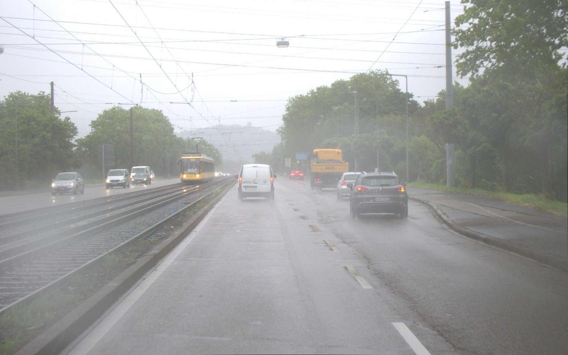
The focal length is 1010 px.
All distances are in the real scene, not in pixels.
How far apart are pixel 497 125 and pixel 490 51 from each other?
63.4 ft

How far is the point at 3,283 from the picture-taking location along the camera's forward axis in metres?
15.9

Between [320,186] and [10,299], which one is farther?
[320,186]

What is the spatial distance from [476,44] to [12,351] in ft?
60.2

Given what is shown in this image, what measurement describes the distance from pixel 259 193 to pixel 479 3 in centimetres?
2399

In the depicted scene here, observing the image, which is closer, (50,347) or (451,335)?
(50,347)

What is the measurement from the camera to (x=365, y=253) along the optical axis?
2043cm

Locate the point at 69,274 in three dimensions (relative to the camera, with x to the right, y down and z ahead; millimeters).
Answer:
(-3657, 1717, 17447)

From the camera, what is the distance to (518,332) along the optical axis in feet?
33.0

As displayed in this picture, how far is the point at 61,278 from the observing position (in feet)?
54.9

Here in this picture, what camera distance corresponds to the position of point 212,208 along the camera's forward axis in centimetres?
4578

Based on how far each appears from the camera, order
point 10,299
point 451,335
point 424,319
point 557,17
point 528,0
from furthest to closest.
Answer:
point 557,17 → point 528,0 → point 10,299 → point 424,319 → point 451,335

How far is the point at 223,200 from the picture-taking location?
53.7 metres

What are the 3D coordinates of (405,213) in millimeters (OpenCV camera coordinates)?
(3703, 1184, 30365)

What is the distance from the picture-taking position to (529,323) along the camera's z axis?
10.7m

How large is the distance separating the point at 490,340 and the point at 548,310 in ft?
7.48

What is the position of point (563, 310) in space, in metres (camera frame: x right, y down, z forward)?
(3.22, 1.55, 11.59)

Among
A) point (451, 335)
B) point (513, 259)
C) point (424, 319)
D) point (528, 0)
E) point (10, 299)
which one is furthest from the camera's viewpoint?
point (528, 0)

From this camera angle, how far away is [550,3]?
21941 millimetres

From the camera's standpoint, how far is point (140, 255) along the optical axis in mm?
19988

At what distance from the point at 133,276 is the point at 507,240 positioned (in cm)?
968

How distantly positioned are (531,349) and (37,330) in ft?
15.6

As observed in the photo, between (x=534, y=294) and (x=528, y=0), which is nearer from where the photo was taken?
(x=534, y=294)
